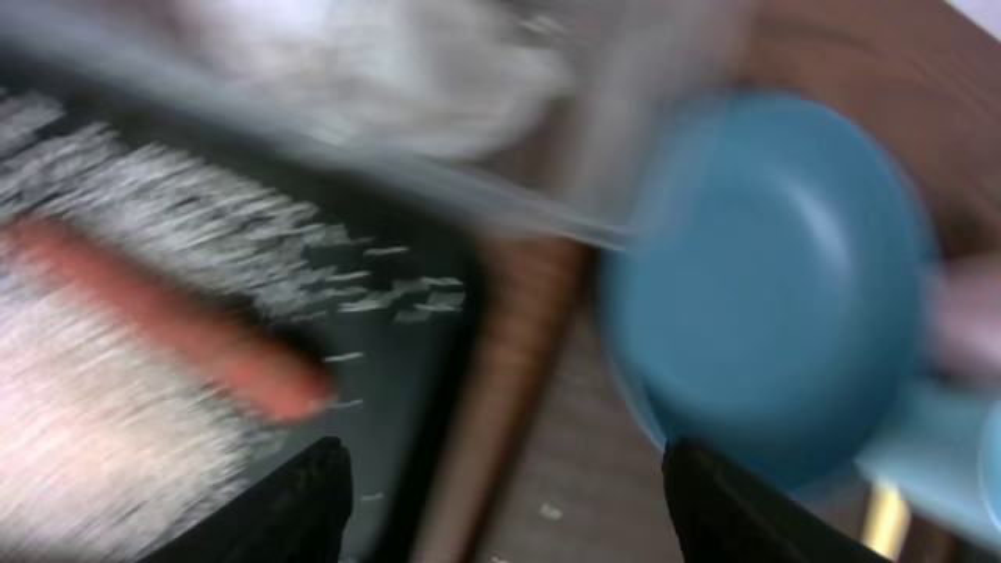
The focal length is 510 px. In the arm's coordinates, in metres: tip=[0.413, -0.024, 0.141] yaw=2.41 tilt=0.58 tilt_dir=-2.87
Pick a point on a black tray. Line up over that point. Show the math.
Black tray: pixel (409, 374)
Going straight down, the gripper lands at: (394, 362)
Error right in the picture ≈ 0.007 m
Error up in the picture ≈ -0.006 m
Picture right, in the arm's axes = (cos(yaw), sin(yaw)) = (cos(2.41), sin(2.41)) = (-0.744, 0.668)
Picture up, in the arm's axes = (-sin(yaw), cos(yaw)) = (-0.668, -0.744)
Move = error right × picture right + error up × picture up = 0.007 × (-0.744, 0.668) + (-0.006) × (-0.668, -0.744) = (-0.001, 0.009) m
New position = tip + move = (0.413, -0.024) + (-0.001, 0.009) = (0.412, -0.015) m
Distance to move = √((-0.001)² + 0.009²) = 0.009 m
Lined up before the move (within 0.02 m)? 0.009 < 0.02, so yes
